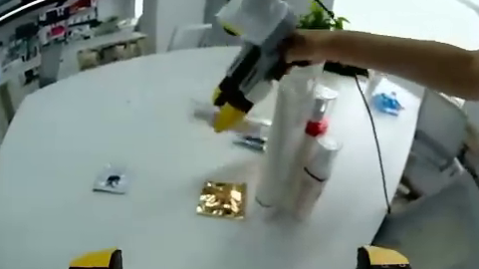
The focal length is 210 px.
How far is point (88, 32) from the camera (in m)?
3.092
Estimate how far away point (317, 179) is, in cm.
22.3
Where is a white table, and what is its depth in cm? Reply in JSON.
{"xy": [142, 164], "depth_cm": 32.6}
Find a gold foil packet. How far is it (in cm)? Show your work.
Pixel: (222, 198)
Edges: (199, 199), (246, 201)
Apparent size = sqrt((246 - 199)**2 + (201 - 199)**2) = 47 px
True size ~ 6.5 cm
Depth = focal length * true size / apparent size = 210 * 6.5 / 47 = 29.0 cm
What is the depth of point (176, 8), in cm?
204.5
